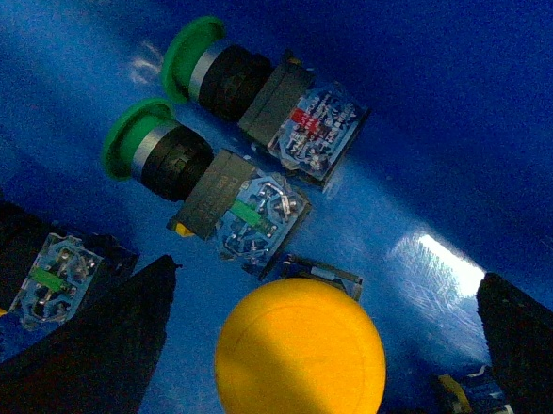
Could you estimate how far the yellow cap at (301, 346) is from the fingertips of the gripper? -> 2.6 cm
